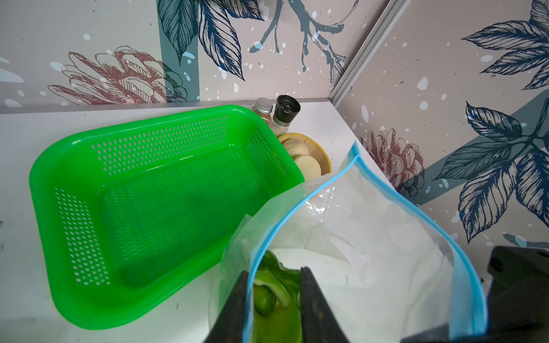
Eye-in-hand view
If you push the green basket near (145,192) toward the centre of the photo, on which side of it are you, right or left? left
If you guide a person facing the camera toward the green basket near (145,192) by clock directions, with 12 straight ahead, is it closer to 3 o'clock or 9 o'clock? 3 o'clock
